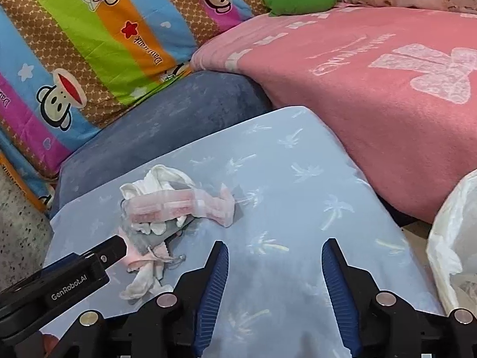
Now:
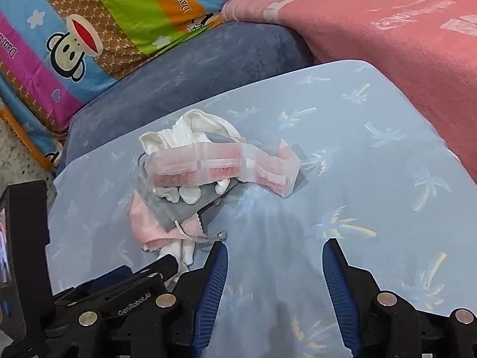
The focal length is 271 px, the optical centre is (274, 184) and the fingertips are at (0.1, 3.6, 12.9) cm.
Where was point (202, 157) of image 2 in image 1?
[164, 201]
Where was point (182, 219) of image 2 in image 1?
[153, 246]
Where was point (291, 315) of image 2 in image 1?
[228, 309]
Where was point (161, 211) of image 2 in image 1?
[137, 240]
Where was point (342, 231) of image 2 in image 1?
[265, 249]
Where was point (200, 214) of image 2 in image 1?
[167, 242]
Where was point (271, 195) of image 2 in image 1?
[217, 225]
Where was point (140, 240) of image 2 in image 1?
[124, 263]
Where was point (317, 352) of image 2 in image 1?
[244, 334]
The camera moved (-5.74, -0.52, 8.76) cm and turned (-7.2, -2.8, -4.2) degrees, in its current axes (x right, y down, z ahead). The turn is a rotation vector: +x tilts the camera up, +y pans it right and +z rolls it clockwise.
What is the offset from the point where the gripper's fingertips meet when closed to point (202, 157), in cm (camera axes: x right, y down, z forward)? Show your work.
In image 1: (164, 201)
Lens distortion: too large to triangulate
Depth ≈ 24.5 cm
Right of the camera ≈ -6.8 cm
Down from the camera ≈ -2.5 cm
From the fingertips = (right, down, depth) - fingertips = (-6.8, -2.5, 24.5) - (0.1, 3.6, 12.9) = (-6.9, -6.1, 11.6) cm
Is that point where the fingertips would close? no
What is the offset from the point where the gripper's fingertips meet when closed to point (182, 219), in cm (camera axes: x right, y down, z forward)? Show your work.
In image 1: (153, 246)
Lens distortion: too large to triangulate
Depth ≈ 24.3 cm
Right of the camera ≈ -8.7 cm
Down from the camera ≈ 3.3 cm
From the fingertips = (right, down, depth) - fingertips = (-8.7, 3.3, 24.3) - (0.1, 3.6, 12.9) = (-8.8, -0.3, 11.4) cm
Is that point where the fingertips would close? no
